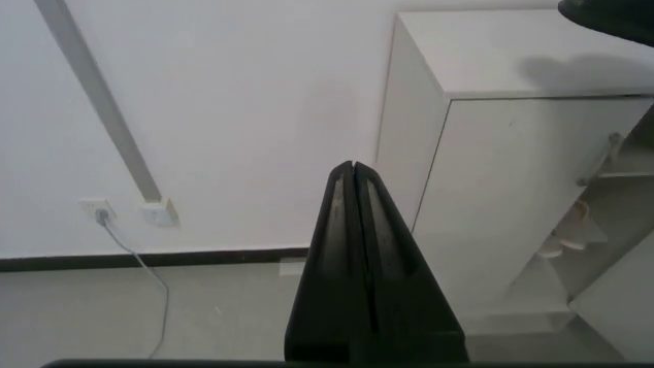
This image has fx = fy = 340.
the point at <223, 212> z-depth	1.020 m
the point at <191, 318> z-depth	1.080 m
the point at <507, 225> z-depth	0.617 m
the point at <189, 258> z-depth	1.165 m
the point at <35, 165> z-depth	0.855 m
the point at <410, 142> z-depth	0.576 m
